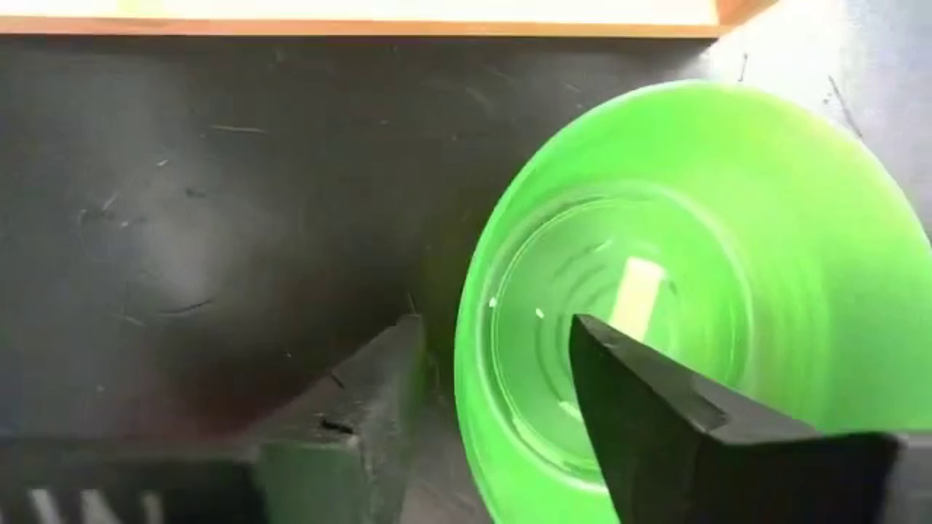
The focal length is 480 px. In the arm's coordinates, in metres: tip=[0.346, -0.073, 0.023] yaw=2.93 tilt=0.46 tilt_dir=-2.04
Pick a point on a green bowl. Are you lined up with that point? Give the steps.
Green bowl: pixel (704, 217)
Spot straight below the gripper: (501, 338)
Gap right in the image ≈ 0.055 m
Gap up in the image ≈ 0.032 m
Image right, in the arm's axes = (cos(yaw), sin(yaw)) = (cos(2.93), sin(2.93)) = (-0.978, 0.210)
Image up, in the arm's axes = (-sin(yaw), cos(yaw)) = (-0.210, -0.978)
Move = gap right × image right + gap up × image up = 0.055 × (-0.978, 0.210) + 0.032 × (-0.210, -0.978) = (-0.061, -0.020) m
New position = tip + move = (0.346, -0.073) + (-0.061, -0.020) = (0.285, -0.093) m
Length of the move = √((-0.061)² + (-0.020)²) = 0.064 m
Lined up (within 0.02 m)? 0.064 ≥ 0.02, so no
